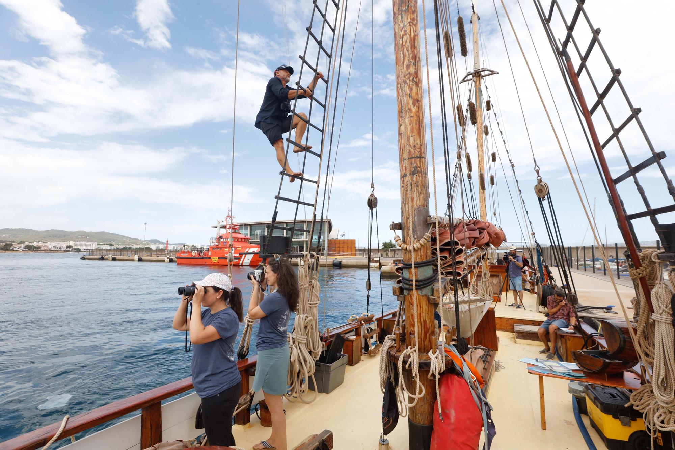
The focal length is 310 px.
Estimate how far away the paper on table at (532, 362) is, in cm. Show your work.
Edges: (518, 360), (542, 363)
Physical size: about 21.9 cm
Apparent size = sqrt((542 - 518)^2 + (363 - 360)^2) = 24 px
Depth = focal length * physical size / apparent size = 310 * 21.9 / 24 = 282.9 cm
